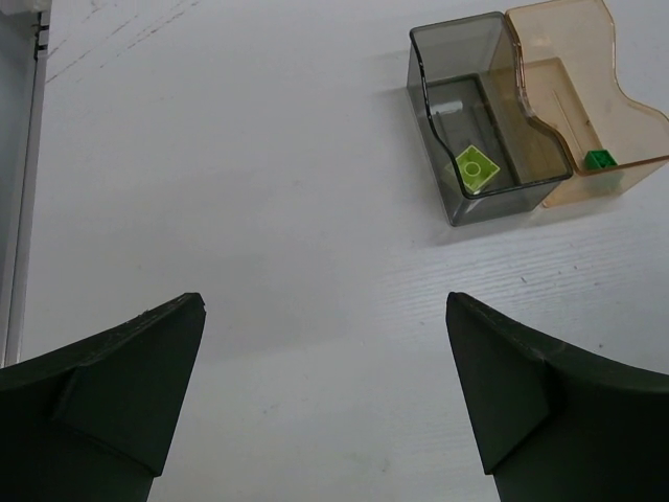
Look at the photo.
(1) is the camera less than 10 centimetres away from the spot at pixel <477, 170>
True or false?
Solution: False.
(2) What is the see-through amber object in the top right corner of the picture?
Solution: An open plastic container
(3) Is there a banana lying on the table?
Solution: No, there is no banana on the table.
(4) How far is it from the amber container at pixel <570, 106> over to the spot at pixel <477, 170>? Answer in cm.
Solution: 12.5 centimetres.
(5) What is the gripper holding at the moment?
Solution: Nothing
